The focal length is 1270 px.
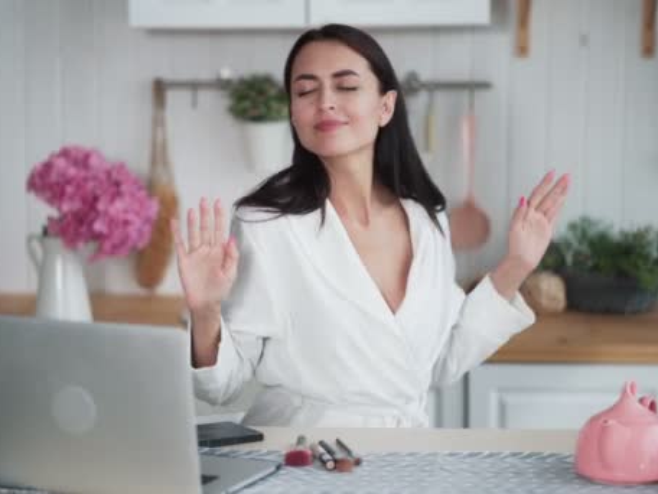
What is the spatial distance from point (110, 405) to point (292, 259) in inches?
26.1

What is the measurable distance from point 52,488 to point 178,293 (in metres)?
1.91

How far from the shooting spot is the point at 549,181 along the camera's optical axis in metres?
2.12

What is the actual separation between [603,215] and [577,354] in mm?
621

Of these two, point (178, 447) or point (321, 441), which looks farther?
point (321, 441)

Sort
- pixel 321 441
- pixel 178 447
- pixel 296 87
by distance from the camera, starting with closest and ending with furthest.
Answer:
pixel 178 447
pixel 321 441
pixel 296 87

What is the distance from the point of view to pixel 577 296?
3309 mm

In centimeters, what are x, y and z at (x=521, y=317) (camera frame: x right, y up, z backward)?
(34, -12, -222)

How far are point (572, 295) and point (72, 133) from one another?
4.67ft

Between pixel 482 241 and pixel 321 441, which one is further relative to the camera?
pixel 482 241

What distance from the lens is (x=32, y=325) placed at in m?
1.59

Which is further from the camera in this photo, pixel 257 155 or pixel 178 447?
pixel 257 155

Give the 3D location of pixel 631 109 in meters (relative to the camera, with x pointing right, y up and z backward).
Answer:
(0.81, 0.37, -3.43)

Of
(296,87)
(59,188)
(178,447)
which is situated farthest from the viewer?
(59,188)

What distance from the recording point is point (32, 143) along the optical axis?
350cm

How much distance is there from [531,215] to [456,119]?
1.33 meters

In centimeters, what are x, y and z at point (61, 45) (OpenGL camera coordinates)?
(-74, 55, -346)

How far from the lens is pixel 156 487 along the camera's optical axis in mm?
1594

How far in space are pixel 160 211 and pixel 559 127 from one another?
43.4 inches

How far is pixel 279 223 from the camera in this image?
86.4 inches

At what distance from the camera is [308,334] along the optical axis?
2166mm

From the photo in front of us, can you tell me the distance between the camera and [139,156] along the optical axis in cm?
350

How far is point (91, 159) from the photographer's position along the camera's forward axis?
10.0 ft
